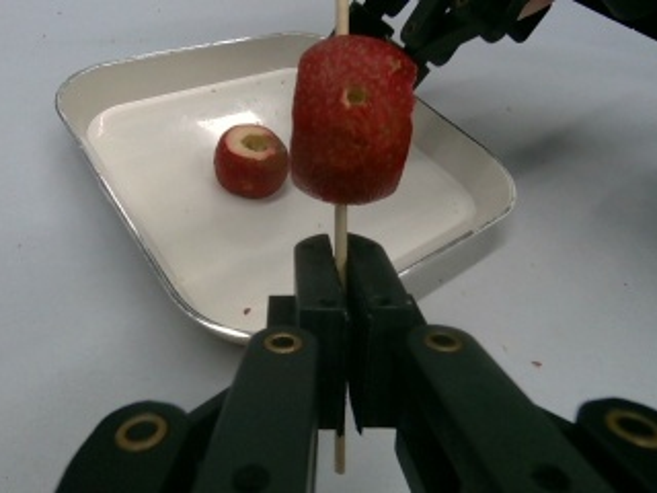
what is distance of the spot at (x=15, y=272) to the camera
About 13.3 centimeters
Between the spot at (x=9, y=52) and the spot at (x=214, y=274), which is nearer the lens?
The spot at (x=214, y=274)
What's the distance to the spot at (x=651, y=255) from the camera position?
About 21.0 centimeters
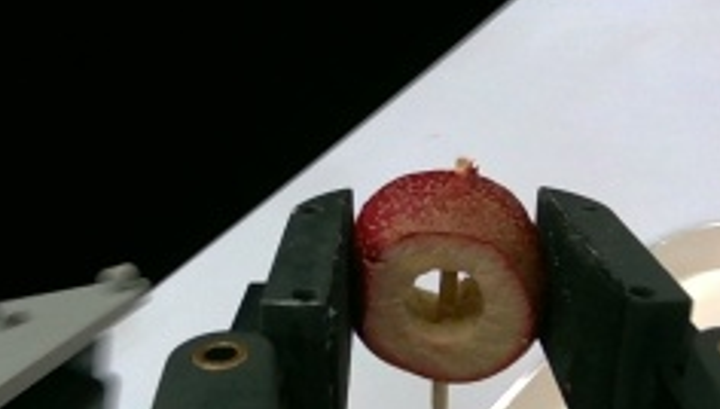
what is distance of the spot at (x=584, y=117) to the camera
About 37.9 centimeters
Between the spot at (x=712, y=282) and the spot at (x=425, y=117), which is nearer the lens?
The spot at (x=712, y=282)
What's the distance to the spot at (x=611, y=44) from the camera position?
About 43.1 centimeters
